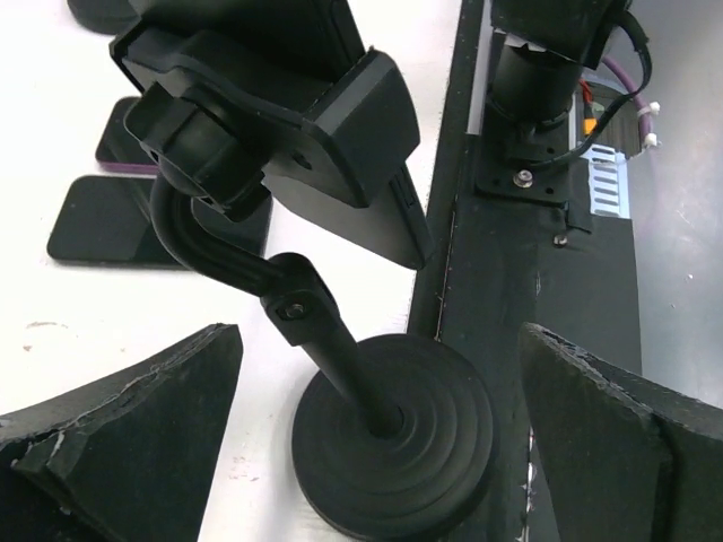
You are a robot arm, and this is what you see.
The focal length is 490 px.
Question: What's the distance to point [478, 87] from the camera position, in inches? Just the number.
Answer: 16

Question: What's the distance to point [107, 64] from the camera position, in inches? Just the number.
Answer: 17

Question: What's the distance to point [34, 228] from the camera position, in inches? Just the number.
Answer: 14

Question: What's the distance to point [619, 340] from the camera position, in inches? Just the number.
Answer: 12

